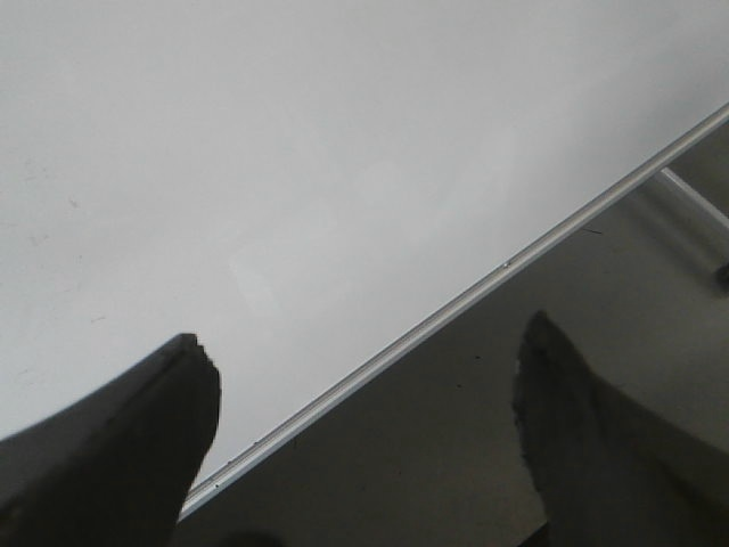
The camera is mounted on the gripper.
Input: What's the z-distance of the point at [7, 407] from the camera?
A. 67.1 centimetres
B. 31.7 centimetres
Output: B
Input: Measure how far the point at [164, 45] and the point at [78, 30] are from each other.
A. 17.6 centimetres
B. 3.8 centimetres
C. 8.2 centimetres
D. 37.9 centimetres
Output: B
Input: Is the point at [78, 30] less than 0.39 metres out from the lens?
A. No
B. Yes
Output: B
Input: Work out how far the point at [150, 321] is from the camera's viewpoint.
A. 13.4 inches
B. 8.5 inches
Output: A
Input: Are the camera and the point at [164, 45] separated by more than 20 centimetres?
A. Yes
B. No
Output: A
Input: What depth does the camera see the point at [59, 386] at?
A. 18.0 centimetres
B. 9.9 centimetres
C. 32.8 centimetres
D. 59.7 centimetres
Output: C
